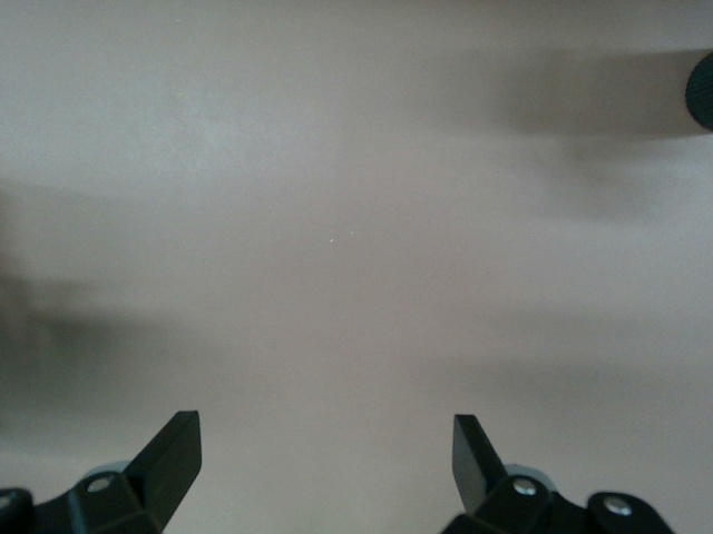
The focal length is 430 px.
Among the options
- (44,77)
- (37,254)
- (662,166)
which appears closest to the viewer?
(662,166)

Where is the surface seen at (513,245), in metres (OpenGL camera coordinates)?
(0.193, 0.029, -0.540)

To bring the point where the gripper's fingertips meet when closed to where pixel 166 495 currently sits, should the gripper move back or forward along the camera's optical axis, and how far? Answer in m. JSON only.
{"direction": "back", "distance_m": 0.040}

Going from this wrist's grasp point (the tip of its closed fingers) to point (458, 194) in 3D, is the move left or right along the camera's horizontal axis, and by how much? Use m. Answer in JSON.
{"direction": "right", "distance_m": 0.134}

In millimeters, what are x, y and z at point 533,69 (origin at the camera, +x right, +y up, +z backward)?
(206, 237, -508)

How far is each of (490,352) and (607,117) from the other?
320 millimetres

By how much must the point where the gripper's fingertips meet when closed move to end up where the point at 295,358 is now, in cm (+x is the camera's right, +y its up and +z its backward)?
(-7.5, -6.2, -41.7)

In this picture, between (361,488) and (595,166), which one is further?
(361,488)

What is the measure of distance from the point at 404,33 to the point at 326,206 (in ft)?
0.742

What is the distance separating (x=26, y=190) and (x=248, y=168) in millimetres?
308

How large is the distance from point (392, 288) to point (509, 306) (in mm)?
151

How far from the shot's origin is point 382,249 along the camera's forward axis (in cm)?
55.2

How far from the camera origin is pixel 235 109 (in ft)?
1.765

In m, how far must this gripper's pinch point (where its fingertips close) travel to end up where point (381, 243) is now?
0.400

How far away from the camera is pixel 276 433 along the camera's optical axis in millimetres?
599

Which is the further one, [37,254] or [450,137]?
[37,254]

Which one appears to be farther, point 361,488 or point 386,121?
point 361,488

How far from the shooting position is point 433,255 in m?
0.549

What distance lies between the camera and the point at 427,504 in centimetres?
60.0

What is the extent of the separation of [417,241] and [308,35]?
0.286 meters

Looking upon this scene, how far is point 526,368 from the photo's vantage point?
56.2 cm

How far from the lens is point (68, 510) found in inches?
3.97

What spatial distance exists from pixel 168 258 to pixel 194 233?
0.051m

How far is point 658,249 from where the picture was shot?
52.9cm

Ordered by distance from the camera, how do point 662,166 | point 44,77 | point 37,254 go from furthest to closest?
1. point 37,254
2. point 44,77
3. point 662,166

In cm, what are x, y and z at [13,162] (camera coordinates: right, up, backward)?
(-45.8, 14.1, -56.7)

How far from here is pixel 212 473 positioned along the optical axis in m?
0.615
